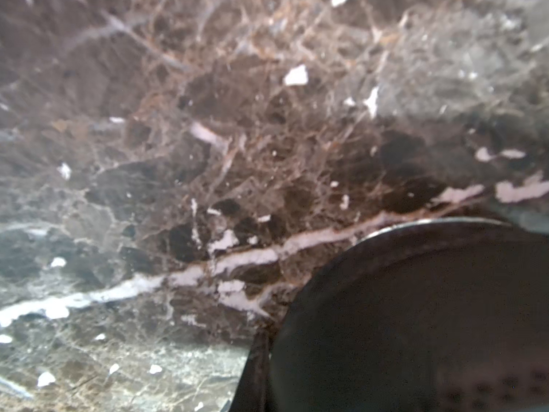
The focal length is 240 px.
(1) Does the spot at pixel (x=212, y=182) lie beyond 96 millimeters of the camera? True or false?
Solution: False.
(2) What is the distance between the camera and the spot at pixel (x=94, y=138)?
Solution: Roughly 61 millimeters.
(3) How far from the camera would you say the spot at pixel (x=312, y=226) is?
Solution: Roughly 69 millimeters.
(4) From where this photo was taken, how far away is the spot at pixel (x=83, y=354)?
Solution: Roughly 92 millimeters.
(5) Need the camera-distance difference: the spot at pixel (x=137, y=374) minus the spot at pixel (x=141, y=211).
Solution: Roughly 26 millimeters.
